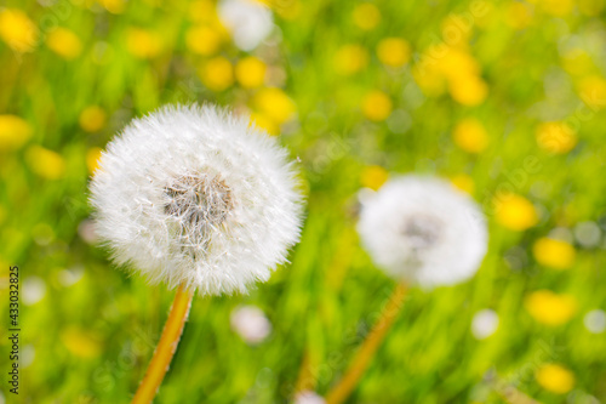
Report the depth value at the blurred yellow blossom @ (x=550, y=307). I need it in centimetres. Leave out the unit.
39.5
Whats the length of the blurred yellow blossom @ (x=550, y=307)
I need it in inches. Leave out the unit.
1.0
